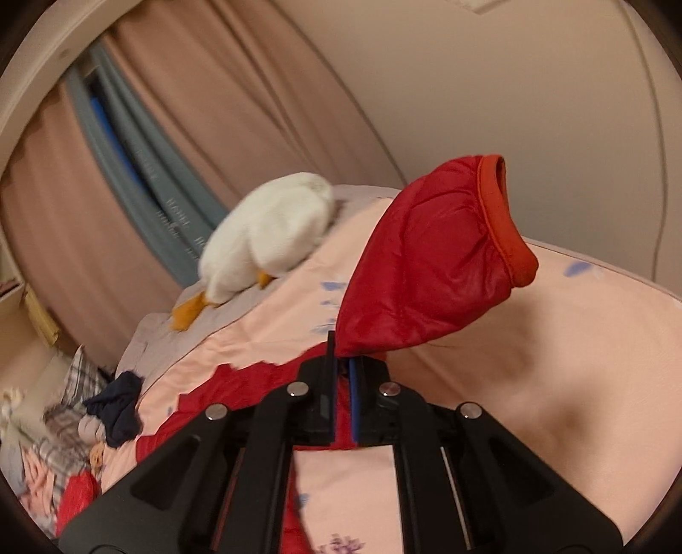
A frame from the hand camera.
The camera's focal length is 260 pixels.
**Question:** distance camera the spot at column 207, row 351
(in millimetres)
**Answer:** 585 mm

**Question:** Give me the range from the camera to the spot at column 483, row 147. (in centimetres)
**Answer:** 70.3 cm

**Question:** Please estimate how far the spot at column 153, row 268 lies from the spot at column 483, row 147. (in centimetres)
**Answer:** 156.5 cm

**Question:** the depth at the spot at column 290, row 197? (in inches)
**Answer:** 25.8 in

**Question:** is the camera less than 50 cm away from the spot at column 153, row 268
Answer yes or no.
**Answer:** No

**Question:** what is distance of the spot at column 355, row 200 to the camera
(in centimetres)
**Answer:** 75.4 cm

